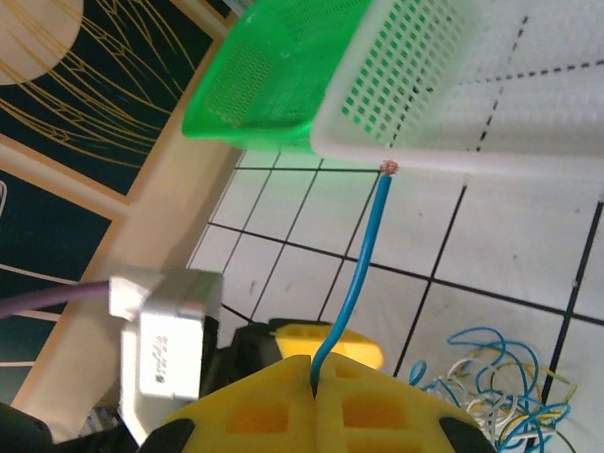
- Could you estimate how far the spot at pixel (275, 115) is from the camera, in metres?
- The spot at pixel (275, 115) sits about 0.63 m away.
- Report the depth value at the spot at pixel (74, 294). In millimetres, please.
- Close to 181 mm.
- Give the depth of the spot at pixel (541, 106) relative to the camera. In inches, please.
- It's roughly 12 in from the lens.
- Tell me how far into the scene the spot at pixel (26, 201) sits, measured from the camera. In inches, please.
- 21 in, roughly.
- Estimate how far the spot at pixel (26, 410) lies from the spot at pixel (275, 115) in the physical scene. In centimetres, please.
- Best guess: 58 cm.
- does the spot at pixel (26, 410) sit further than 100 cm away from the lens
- No.
